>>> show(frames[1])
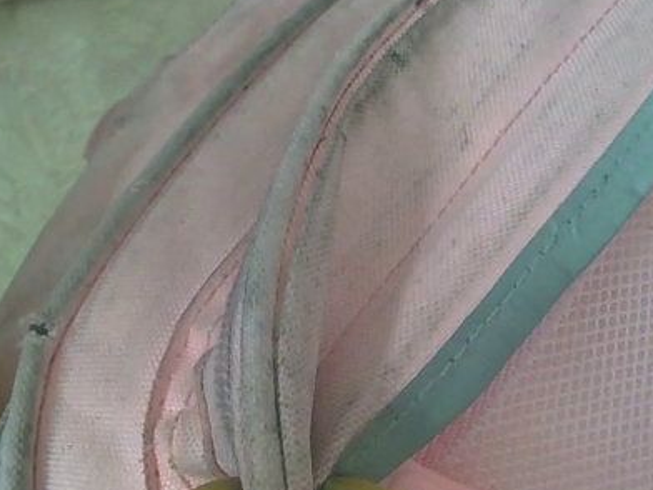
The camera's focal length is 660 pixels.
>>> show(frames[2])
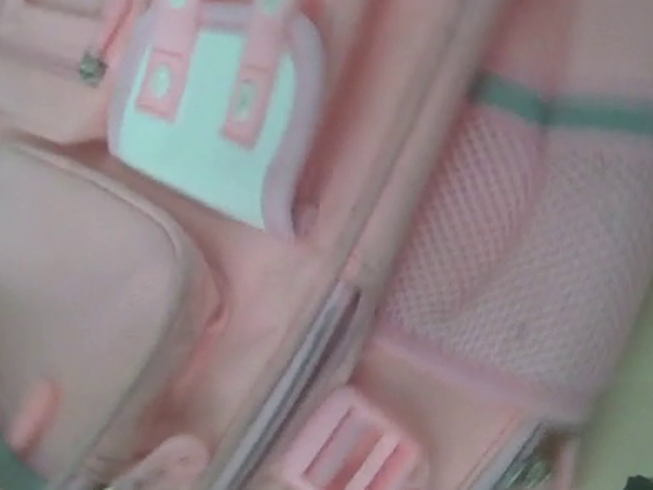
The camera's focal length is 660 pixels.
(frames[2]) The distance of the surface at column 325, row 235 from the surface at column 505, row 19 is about 7.7 centimetres.
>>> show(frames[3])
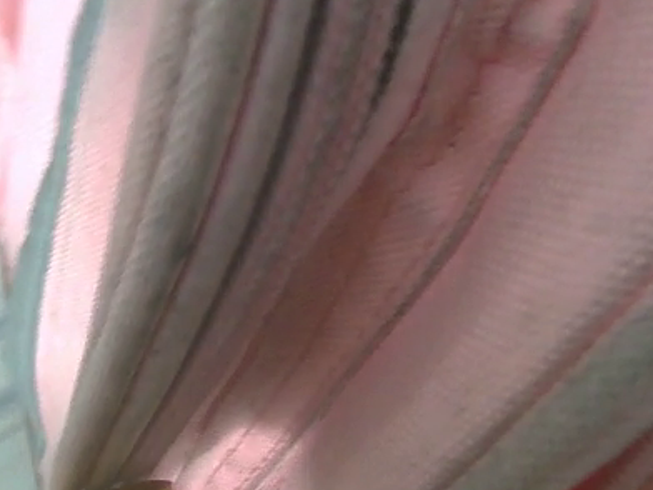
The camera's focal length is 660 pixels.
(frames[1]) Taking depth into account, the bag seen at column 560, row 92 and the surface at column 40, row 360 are 10.3 centimetres apart.
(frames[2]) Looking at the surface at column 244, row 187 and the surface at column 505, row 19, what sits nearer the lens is the surface at column 505, row 19.
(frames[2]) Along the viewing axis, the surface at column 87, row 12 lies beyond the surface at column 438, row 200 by 10.3 centimetres.
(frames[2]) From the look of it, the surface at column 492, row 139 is 18.7 centimetres from the camera.
